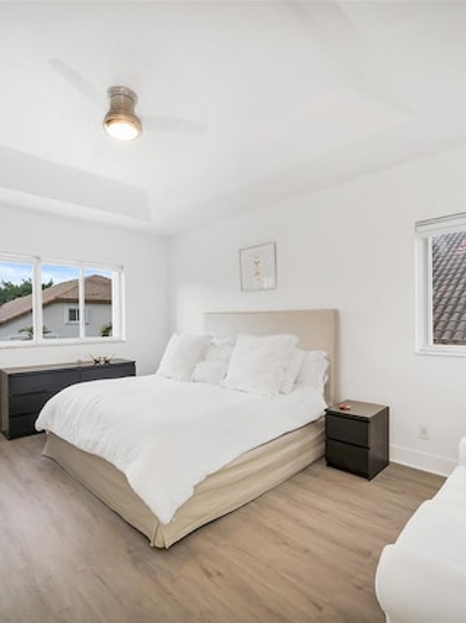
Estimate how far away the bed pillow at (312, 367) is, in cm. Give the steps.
Opposite edges: (316, 350), (316, 388)
Physical size ≈ 34.2 cm
Size in pixels = 388 - 350 = 38 px
Focal length ≈ 350 px
Depth = focal length · physical size / size in pixels = 350 · 34.2 / 38 = 315.0 cm
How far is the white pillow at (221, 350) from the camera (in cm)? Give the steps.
Opposite edges: (204, 358), (234, 338)
Physical size ≈ 38.5 cm
Size in pixels = √((234 - 204)² + (358 - 338)²) = 36 px
Depth = focal length · physical size / size in pixels = 350 · 38.5 / 36 = 374.3 cm
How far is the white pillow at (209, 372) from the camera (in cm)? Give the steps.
Opposite edges: (193, 372), (226, 372)
Physical size ≈ 32.5 cm
Size in pixels = 226 - 193 = 33 px
Depth = focal length · physical size / size in pixels = 350 · 32.5 / 33 = 344.7 cm
